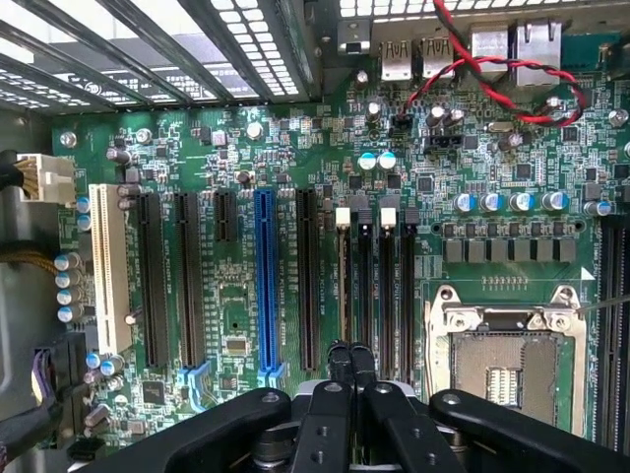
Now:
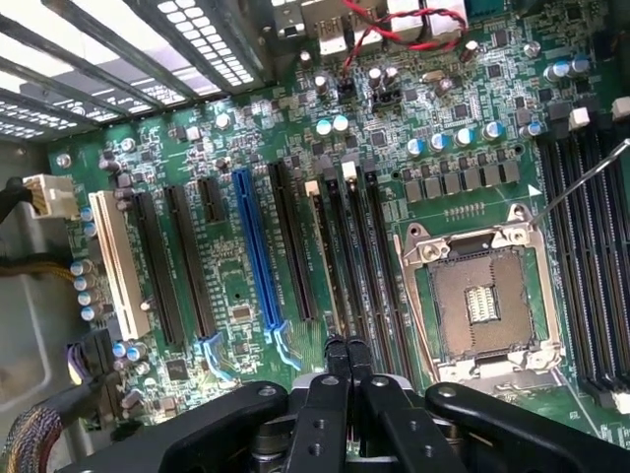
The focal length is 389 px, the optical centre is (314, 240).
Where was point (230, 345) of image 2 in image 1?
[217, 377]
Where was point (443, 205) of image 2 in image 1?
[482, 271]
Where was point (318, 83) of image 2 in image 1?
[371, 110]
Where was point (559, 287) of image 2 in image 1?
[593, 385]
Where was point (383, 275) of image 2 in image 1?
[401, 335]
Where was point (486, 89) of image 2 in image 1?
[557, 152]
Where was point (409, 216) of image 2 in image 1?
[442, 276]
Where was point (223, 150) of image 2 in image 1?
[249, 162]
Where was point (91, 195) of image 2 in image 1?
[91, 186]
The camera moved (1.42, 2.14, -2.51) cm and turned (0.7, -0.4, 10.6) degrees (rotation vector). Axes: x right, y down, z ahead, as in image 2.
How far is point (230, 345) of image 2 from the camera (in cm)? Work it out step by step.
Match in image 1: (217, 377)
Lens distortion: small
With the camera's turn undone = (217, 377) rotated by (-0.7, 0.4, -10.6) degrees = (247, 397)
Shift in y = 397 − 345 = 52 px
Pixels from centre = 397 − 240 = 157 px
Depth = (focal length × move down − pixels from centre × move ahead) / shift = (389 × 2.14 − 157 × (-2.51)) / 52 = (832.46 − (-394.07)) / 52 = 1226.53 / 52 = 23.6 cm
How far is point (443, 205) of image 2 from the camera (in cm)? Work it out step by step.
Match in image 1: (482, 271)
Lens distortion: small
With the camera's turn undone = (482, 271) rotated by (-0.7, 0.4, -10.6) degrees = (489, 244)
Shift in x = 489 − 443 = 46 px
Pixels from centre = 489 − 314 = 175 px
Depth = (focal length × move right − pixels from centre × move ahead) / shift = (389 × 1.42 − 175 × (-2.51)) / 46 = (552.38 − (-439.25)) / 46 = 991.63 / 46 = 21.6 cm
